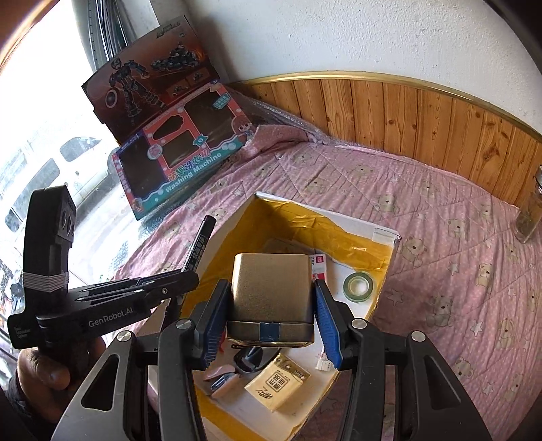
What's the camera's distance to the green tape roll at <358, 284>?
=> about 302 millimetres
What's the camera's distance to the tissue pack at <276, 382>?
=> about 219 millimetres
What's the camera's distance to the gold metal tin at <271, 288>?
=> about 110 millimetres
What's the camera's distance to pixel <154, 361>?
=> about 63 millimetres
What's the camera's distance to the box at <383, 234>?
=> about 224 millimetres
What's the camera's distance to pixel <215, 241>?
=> about 291 millimetres
